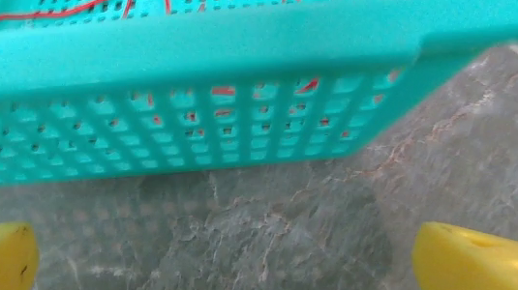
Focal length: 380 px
### Please report the distance between the fingertips and the teal basket at (200, 48). (in metres) Digits only.
0.054

